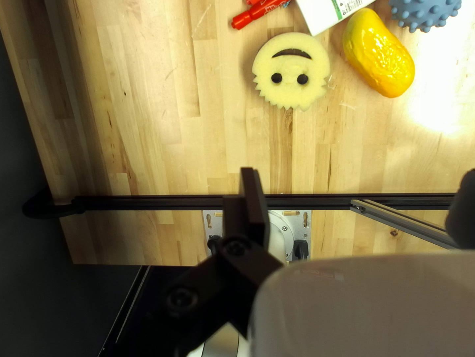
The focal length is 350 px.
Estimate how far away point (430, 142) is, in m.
0.52
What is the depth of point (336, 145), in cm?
54.1
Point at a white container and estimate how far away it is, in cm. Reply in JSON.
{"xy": [324, 16], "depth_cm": 44.1}
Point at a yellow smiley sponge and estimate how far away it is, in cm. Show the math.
Location: (291, 63)
Opposite edges: (284, 107), (297, 32)
Size in the image = sqrt((297 - 284)^2 + (107 - 32)^2) = 76 px
Physical size: about 9.6 cm
Distance = focal length * physical size / size in the image = 350 * 9.6 / 76 = 44.2 cm
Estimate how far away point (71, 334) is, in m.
0.75
